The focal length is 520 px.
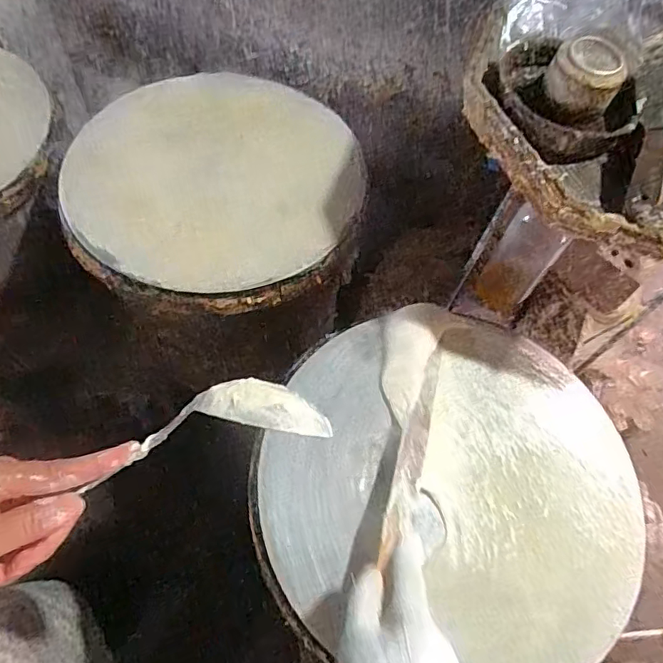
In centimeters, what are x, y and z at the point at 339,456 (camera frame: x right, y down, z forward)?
(0.8, 12.6, 52.9)

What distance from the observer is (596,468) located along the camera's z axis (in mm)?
545

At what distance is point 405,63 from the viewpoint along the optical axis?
0.814 metres

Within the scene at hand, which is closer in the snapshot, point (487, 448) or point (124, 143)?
point (487, 448)

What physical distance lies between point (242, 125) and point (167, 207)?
179 millimetres

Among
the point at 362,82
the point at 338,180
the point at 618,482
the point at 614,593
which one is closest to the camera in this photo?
the point at 614,593

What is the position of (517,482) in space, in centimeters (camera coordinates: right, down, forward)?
(18.6, 15.1, 52.6)

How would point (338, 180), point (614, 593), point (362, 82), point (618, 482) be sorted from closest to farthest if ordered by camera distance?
point (614, 593), point (618, 482), point (338, 180), point (362, 82)

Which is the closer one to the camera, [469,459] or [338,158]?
[469,459]

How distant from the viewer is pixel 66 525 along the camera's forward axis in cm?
35.2

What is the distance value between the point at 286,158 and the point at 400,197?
354 mm

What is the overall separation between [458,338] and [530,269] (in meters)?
0.194

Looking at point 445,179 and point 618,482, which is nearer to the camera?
point 618,482

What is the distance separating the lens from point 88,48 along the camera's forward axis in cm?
97.7

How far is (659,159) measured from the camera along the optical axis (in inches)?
17.69

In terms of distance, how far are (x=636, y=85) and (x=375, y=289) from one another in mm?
507

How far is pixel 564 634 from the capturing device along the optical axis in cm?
46.5

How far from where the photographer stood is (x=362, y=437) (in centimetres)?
53.7

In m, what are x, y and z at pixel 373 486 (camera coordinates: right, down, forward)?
(0.041, 0.152, 0.513)

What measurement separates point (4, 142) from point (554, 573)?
838 millimetres

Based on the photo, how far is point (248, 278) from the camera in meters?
0.622

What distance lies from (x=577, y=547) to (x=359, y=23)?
2.485 feet

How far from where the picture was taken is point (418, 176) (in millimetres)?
972
